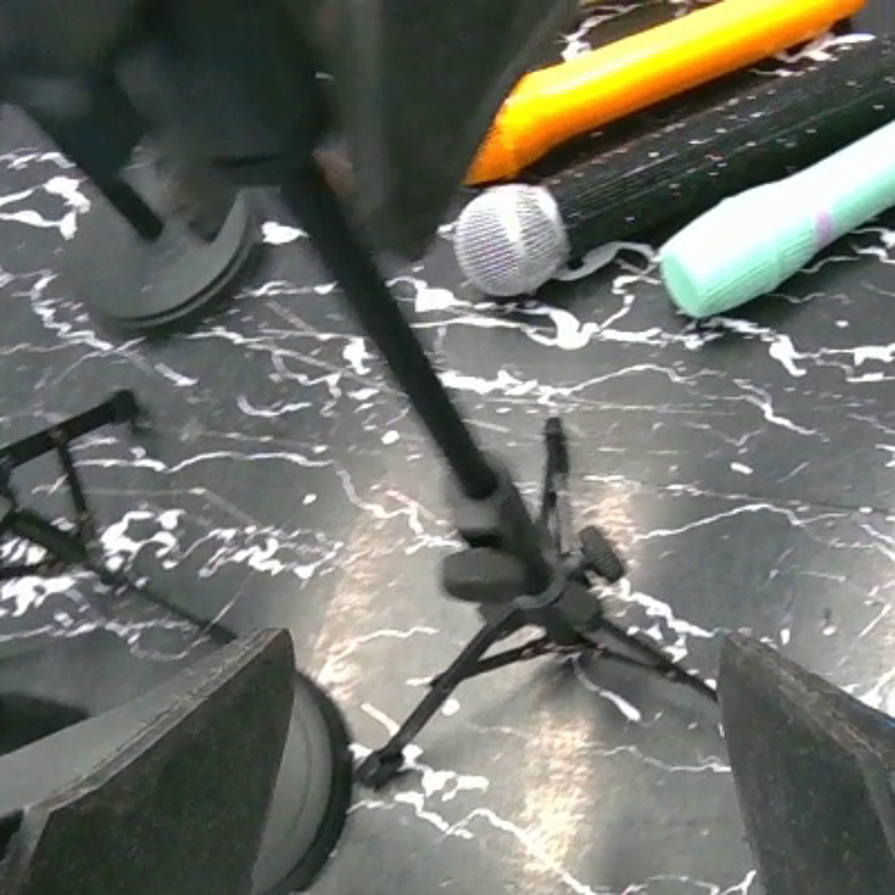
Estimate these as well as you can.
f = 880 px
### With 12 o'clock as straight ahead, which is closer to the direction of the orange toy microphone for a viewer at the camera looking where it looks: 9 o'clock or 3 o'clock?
3 o'clock

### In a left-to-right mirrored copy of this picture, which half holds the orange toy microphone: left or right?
left

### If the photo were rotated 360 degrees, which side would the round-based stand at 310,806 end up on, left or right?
left

